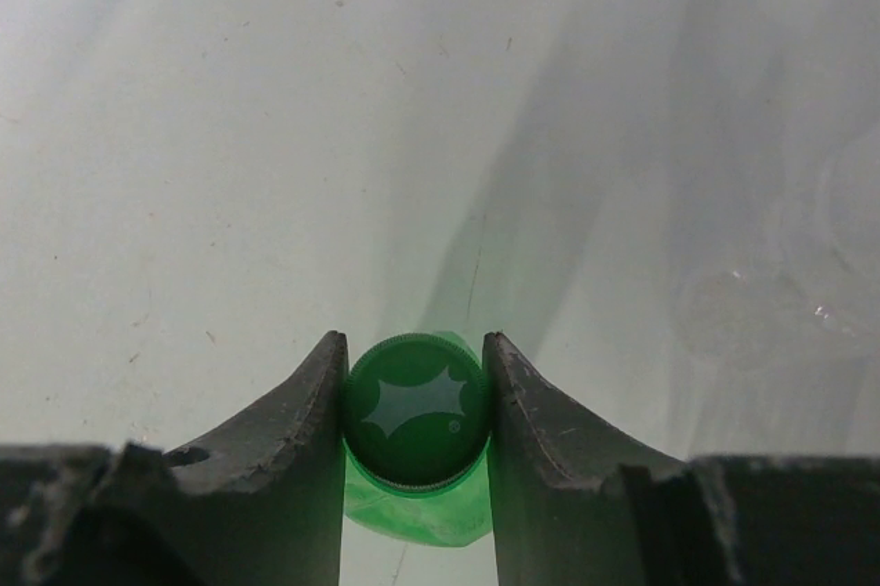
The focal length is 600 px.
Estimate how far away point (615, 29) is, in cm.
35.9
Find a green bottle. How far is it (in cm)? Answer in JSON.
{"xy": [417, 413], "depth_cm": 10.9}
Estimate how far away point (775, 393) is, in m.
0.285
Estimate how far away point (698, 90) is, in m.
0.346
